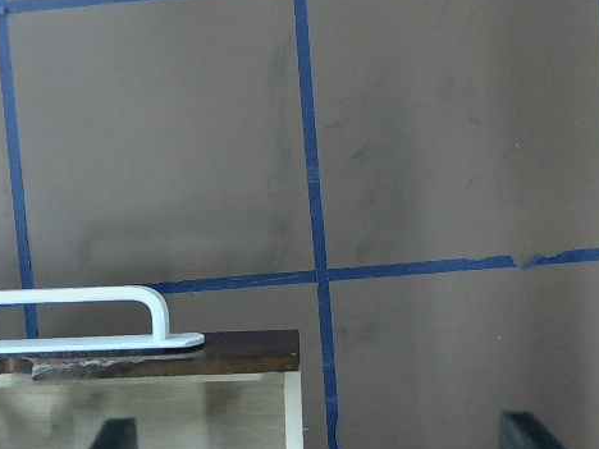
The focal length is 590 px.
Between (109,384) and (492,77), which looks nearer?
(109,384)

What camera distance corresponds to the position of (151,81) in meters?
0.472

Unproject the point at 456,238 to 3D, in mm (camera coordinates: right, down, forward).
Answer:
(126, 11, 484)

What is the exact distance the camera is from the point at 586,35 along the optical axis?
46.9cm

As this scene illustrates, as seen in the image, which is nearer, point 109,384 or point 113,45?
point 109,384

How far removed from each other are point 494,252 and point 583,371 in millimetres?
122

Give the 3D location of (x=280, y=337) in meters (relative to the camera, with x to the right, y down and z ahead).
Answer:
(-0.011, 0.067, 0.356)

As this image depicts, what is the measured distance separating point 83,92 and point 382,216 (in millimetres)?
263

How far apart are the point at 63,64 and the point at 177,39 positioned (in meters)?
0.096

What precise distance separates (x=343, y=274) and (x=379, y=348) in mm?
68

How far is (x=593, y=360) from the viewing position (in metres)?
0.494

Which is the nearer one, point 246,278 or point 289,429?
point 289,429

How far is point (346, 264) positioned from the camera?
486mm

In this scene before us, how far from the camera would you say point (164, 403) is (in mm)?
373

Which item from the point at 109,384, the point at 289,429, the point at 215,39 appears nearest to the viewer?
the point at 289,429

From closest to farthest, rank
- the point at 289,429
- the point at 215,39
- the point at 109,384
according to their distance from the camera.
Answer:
the point at 289,429 → the point at 109,384 → the point at 215,39

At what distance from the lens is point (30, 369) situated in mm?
321

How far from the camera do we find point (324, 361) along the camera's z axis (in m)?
0.493

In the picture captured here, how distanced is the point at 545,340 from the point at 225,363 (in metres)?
0.302

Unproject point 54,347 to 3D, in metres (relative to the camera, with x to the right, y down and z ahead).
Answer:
(-0.136, 0.068, 0.326)

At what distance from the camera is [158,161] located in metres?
0.478

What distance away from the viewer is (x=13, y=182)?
18.86 inches

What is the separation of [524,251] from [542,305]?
0.046 metres
